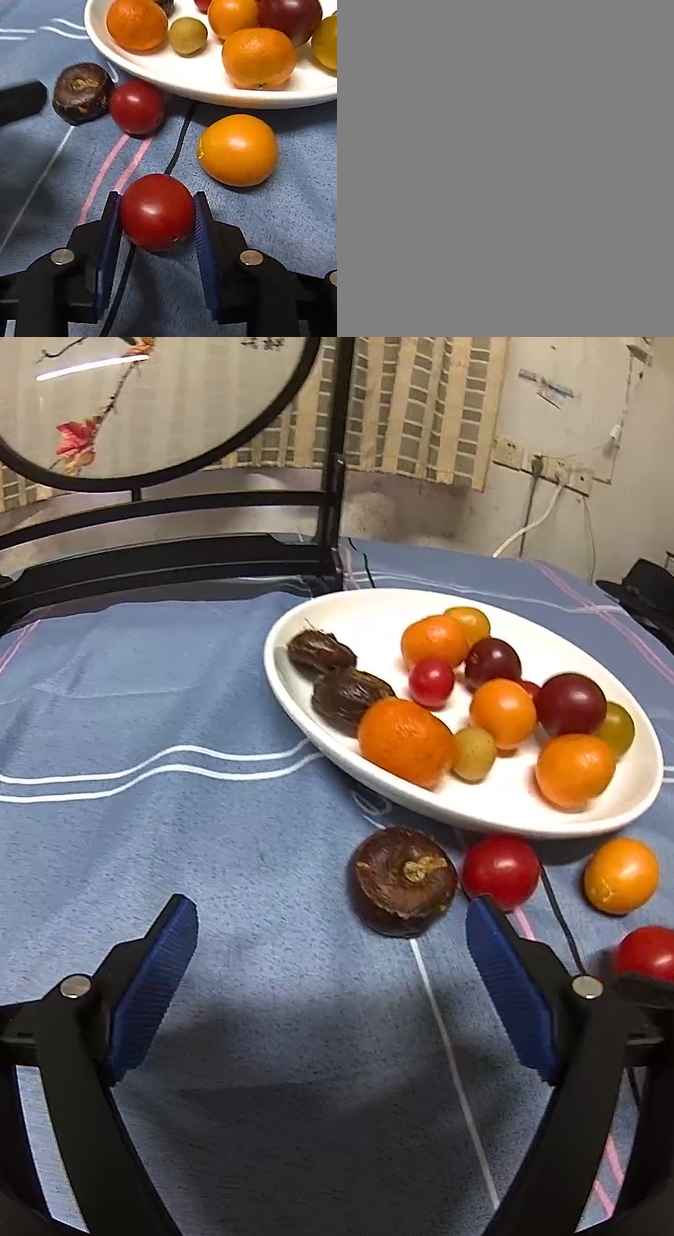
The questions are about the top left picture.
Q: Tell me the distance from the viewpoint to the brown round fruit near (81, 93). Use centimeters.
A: 18.1
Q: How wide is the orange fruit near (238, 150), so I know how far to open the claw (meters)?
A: 0.039
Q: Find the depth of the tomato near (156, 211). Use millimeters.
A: 107
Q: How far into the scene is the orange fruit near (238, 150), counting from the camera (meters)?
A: 0.130
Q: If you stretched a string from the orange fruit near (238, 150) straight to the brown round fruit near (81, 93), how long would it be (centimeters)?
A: 10.2
